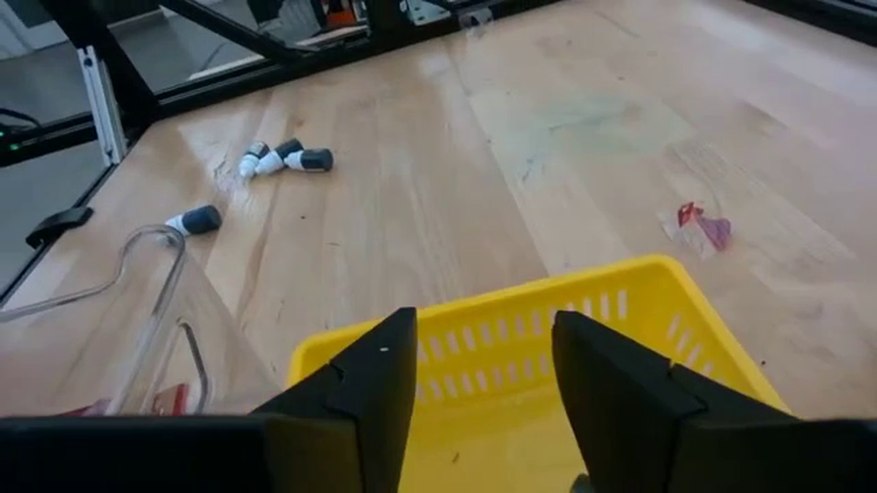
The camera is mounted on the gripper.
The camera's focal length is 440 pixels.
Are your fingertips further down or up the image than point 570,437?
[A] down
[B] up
B
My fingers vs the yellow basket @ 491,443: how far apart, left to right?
1.1 cm right.
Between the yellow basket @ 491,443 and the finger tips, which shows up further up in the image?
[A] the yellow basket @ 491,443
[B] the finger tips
B
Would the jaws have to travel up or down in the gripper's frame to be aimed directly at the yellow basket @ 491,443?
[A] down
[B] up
A
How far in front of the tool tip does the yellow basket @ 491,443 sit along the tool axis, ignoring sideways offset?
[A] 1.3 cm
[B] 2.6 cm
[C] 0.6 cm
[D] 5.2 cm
D
